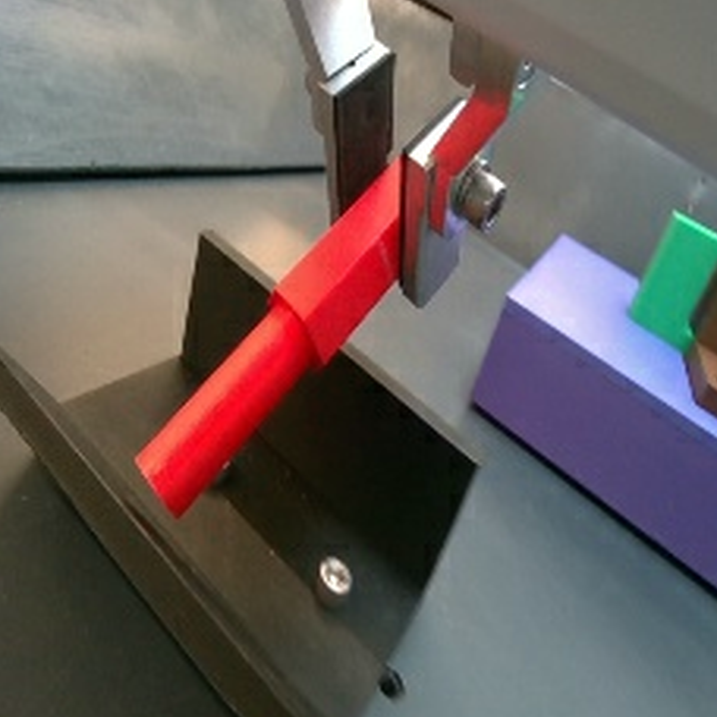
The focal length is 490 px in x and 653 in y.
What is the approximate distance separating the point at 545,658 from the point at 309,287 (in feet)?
0.424

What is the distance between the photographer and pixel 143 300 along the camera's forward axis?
9.21 inches

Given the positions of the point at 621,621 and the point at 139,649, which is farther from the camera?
the point at 621,621

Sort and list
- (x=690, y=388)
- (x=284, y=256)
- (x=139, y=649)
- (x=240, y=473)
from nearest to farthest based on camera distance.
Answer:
(x=139, y=649)
(x=240, y=473)
(x=690, y=388)
(x=284, y=256)

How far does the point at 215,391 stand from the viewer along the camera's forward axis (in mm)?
124

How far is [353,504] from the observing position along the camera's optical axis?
169mm

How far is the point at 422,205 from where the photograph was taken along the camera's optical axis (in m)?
0.120

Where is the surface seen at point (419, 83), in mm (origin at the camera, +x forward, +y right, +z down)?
(574, 73, -245)

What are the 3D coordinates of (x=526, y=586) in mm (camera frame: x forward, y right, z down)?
(194, 67, 68)

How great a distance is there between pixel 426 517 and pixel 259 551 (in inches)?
2.06

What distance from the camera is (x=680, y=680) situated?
188 mm

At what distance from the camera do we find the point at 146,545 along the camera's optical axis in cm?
10.2

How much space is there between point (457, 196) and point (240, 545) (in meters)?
0.099

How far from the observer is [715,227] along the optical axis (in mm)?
458

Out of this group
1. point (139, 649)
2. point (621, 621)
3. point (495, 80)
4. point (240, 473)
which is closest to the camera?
point (495, 80)

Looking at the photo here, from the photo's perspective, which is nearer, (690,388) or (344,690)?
(344,690)

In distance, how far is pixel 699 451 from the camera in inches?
8.83

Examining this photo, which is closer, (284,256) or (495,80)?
(495,80)

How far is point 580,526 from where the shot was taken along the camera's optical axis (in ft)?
0.772

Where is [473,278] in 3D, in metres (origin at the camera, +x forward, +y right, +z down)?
(0.447, 0.105, -0.055)

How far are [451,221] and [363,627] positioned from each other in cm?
9.1

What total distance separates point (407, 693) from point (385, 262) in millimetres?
94
